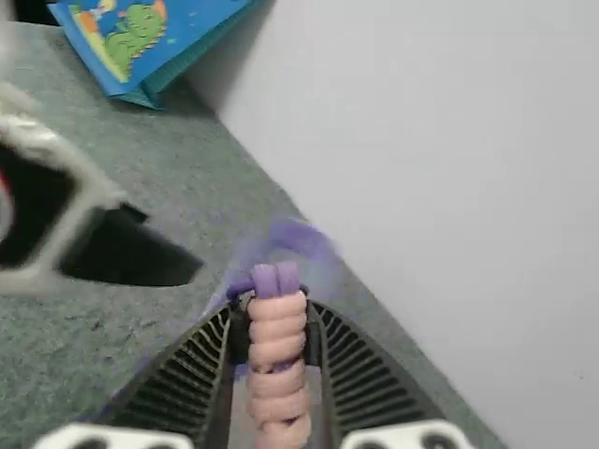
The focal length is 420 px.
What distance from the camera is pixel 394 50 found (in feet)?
1.569

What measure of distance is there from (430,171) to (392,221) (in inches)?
3.14

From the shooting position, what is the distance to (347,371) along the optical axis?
0.304 ft

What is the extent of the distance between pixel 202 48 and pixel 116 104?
140 millimetres

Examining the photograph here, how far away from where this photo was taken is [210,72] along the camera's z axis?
2.113 ft

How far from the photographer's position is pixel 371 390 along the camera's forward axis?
0.087m

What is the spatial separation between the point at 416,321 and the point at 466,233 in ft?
0.454

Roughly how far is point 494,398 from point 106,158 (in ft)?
1.787

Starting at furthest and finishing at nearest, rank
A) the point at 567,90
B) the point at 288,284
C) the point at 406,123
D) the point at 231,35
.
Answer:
the point at 231,35 > the point at 406,123 > the point at 567,90 > the point at 288,284

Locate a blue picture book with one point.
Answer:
(141, 36)

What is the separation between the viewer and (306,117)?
56.6 cm

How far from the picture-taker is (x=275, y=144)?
60.7cm

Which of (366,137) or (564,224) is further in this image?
(366,137)

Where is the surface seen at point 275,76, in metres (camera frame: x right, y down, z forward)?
(-0.044, -0.203, 0.577)

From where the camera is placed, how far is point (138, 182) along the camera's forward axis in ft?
1.617

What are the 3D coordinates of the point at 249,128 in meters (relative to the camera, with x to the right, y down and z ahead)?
(-0.087, -0.143, 0.628)

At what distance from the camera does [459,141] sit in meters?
0.464

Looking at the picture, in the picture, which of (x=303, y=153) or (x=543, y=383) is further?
(x=303, y=153)
